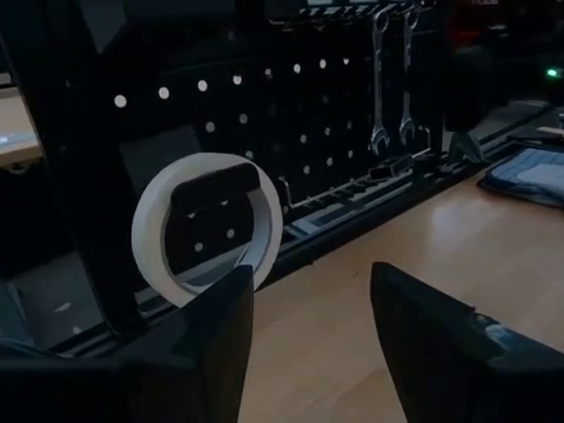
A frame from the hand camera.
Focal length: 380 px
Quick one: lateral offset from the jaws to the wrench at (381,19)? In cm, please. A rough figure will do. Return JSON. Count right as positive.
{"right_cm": 9}

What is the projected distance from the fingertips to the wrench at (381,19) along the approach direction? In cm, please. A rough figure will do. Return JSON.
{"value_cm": 31}

